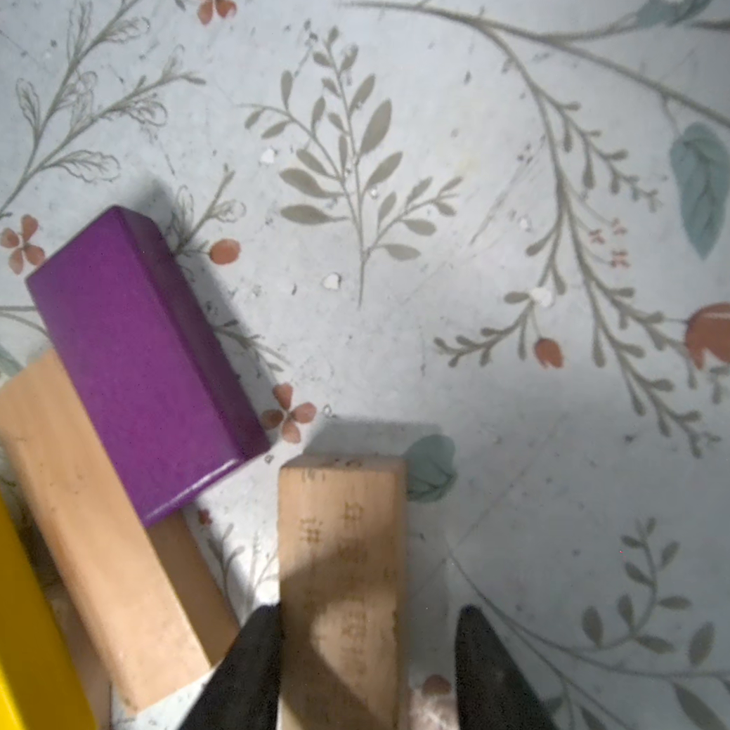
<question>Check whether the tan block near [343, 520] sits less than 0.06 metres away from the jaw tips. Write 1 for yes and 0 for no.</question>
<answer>1</answer>
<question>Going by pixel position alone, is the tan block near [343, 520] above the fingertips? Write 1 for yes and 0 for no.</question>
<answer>1</answer>
